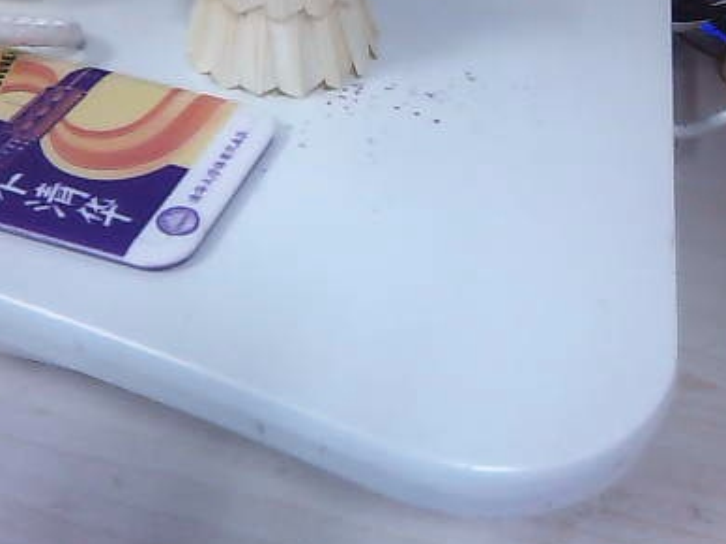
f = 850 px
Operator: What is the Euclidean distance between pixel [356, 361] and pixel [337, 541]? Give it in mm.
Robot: 58 mm
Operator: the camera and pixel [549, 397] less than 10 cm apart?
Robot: Nope
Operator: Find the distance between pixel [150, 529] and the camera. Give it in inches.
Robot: 8.6 in
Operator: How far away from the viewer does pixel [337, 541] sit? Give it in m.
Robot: 0.219 m
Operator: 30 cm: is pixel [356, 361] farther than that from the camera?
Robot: Nope
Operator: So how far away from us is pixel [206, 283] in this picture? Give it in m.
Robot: 0.202 m
